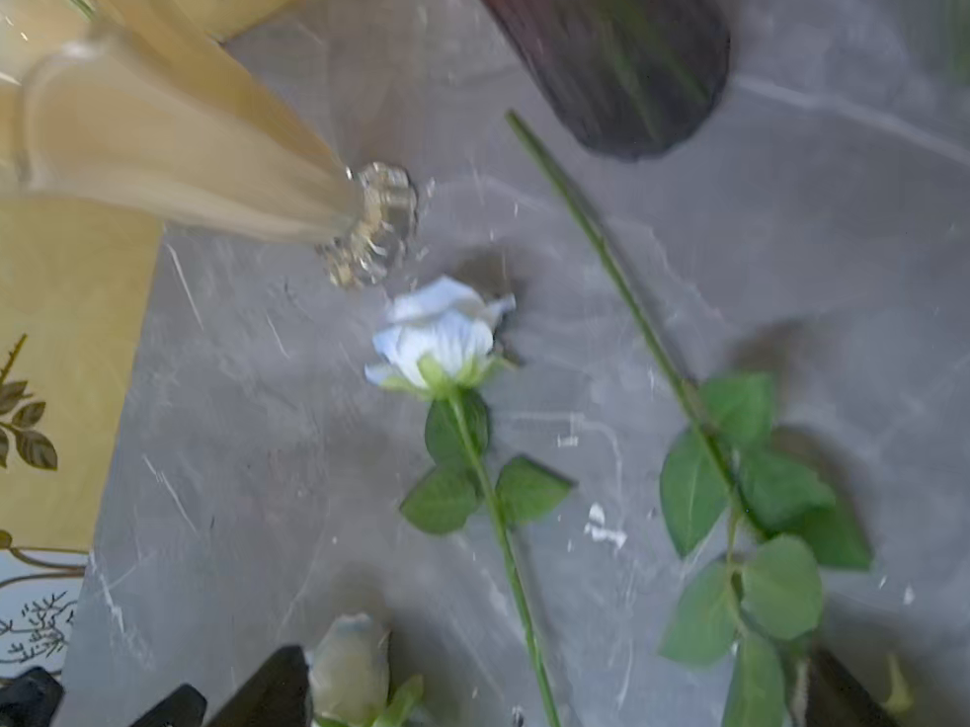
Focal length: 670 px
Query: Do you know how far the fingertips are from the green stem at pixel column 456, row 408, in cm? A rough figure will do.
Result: 30
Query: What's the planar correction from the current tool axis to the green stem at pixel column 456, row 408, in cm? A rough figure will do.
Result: left: 5; down: 14
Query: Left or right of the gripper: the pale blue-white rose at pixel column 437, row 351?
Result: left
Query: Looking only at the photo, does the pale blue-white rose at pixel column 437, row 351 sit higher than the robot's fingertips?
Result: yes
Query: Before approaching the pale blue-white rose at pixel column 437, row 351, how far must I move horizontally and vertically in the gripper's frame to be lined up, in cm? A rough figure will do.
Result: left: 6; down: 10
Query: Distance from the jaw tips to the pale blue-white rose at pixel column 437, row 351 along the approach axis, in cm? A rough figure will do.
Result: 25
